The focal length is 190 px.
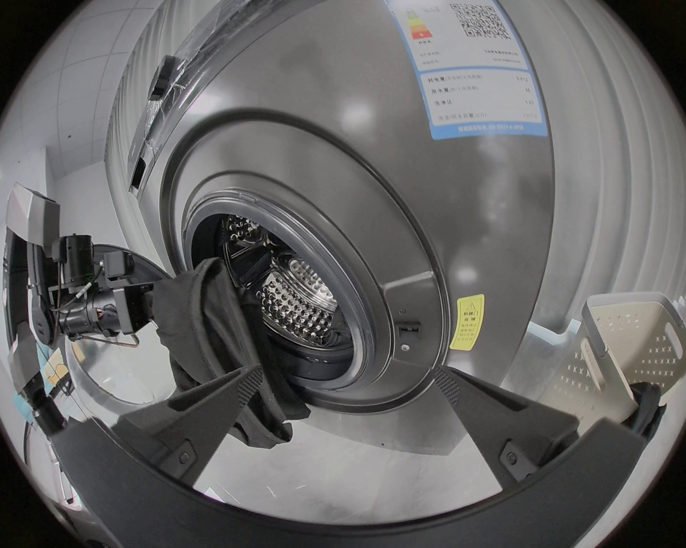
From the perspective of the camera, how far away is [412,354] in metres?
0.16

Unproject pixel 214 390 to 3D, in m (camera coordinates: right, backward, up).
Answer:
(-0.054, -0.061, -0.049)

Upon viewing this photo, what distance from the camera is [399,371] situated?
0.18 meters

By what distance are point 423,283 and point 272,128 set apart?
0.15 m

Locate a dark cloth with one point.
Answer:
(646,407)

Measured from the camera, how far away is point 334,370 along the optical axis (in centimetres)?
28.8

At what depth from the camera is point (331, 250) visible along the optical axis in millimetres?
139

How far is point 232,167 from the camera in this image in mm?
134

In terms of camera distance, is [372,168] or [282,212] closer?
[372,168]

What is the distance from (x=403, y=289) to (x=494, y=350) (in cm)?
9.4

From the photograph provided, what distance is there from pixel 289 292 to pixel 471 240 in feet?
1.75

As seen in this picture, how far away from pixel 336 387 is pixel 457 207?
10.74 inches

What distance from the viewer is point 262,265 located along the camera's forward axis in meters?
0.53

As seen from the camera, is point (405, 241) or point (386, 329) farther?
point (386, 329)

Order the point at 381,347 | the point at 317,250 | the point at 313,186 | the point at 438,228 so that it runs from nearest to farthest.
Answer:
the point at 438,228
the point at 313,186
the point at 317,250
the point at 381,347

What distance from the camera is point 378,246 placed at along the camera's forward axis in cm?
12.3

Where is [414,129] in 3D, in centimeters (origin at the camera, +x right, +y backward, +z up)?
(3.5, -7.4, 7.2)

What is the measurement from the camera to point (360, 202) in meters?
0.11
